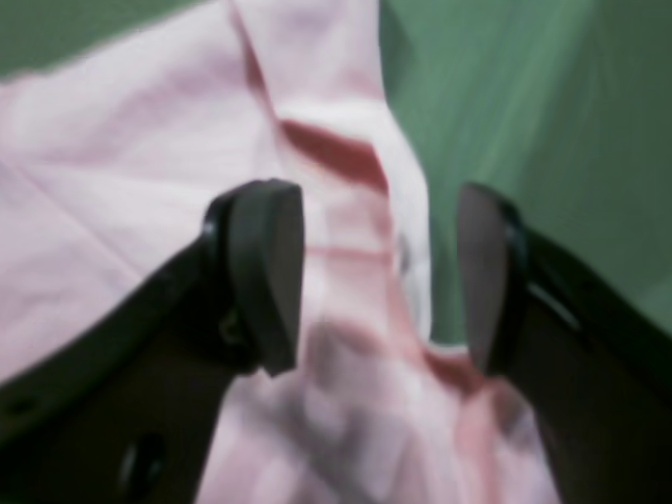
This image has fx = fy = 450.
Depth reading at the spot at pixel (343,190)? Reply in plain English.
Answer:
The camera sees the spot at pixel (343,190) at a depth of 179 millimetres.
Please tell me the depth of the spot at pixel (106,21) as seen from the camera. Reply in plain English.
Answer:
From the viewpoint of this photo, the spot at pixel (106,21) is 199 millimetres away.
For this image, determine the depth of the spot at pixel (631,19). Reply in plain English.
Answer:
Along the camera's viewing axis, the spot at pixel (631,19) is 192 millimetres out.
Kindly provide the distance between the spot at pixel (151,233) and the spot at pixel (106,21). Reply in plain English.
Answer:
Measured in 3D, the distance from the spot at pixel (151,233) to the spot at pixel (106,21) is 97 millimetres.
